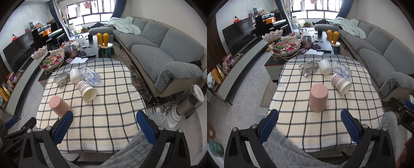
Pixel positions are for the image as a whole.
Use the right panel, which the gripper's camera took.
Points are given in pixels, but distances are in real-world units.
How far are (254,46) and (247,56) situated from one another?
305 millimetres

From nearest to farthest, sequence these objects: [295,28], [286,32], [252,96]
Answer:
[252,96]
[286,32]
[295,28]

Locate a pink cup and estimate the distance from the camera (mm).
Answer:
[318,98], 239 mm

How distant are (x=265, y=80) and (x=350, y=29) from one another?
89.53 inches

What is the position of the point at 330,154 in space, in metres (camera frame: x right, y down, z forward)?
(0.202, 0.652, 0.552)

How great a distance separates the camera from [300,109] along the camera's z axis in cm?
32.7

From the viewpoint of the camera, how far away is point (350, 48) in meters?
1.306

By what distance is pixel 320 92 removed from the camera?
25.1cm

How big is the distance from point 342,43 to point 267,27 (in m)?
2.228

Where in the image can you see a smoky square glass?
[309, 68]

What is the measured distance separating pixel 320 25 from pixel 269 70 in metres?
2.221

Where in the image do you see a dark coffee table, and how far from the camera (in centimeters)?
(325, 45), 89.3 centimeters

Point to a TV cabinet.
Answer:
(234, 68)

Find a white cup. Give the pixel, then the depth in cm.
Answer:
(324,67), 40.1 cm

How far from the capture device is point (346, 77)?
15.25 inches

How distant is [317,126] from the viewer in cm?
28.1

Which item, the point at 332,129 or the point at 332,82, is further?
the point at 332,82

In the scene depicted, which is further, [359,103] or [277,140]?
[359,103]

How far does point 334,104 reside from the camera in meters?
0.335

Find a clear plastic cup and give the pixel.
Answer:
[341,69]

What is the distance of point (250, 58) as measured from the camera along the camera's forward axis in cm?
123.5

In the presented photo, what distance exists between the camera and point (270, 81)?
1.098 metres

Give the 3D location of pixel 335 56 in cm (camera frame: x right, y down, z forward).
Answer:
(20.4, -24.7, 55.8)
